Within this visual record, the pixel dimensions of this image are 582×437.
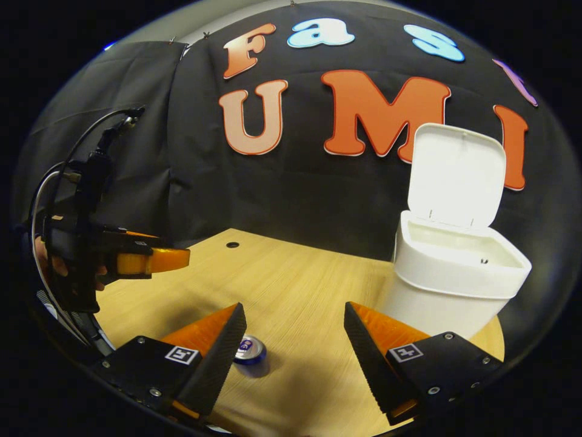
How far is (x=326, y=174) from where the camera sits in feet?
1.703

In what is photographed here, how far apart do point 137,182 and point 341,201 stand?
2.533 feet

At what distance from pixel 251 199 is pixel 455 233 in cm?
62.4

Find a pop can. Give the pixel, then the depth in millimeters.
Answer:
(250,355), 186 millimeters

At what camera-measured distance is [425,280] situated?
0.140 m

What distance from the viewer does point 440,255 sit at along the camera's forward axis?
0.439 ft

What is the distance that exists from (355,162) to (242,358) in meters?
0.512

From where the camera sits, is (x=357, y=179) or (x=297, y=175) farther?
(x=297, y=175)

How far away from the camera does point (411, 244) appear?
0.162 meters

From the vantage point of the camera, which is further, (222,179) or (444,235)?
(222,179)

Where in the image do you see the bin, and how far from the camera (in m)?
[451,274], 0.124 m

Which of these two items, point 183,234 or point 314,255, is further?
point 183,234

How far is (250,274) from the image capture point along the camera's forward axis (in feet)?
1.697

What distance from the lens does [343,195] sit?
0.527m

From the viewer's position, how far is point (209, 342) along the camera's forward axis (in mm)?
82

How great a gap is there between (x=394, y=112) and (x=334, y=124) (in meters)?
0.158

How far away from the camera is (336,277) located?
1.673 ft

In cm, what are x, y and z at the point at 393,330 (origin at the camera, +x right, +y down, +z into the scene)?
(6.3, 7.7, 8.9)

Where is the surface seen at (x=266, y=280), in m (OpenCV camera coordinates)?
(-0.065, 0.186, 0.492)
